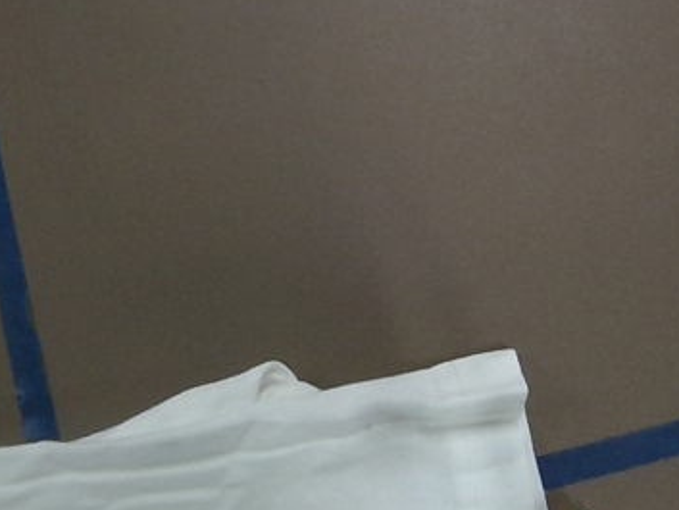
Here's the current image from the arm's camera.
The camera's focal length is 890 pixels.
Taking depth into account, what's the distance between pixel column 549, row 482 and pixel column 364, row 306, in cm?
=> 7.4cm
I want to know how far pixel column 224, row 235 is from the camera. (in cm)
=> 27.4cm
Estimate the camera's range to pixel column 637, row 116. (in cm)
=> 27.4cm
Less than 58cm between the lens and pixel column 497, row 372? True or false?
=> true
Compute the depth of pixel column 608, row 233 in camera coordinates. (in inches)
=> 10.5in
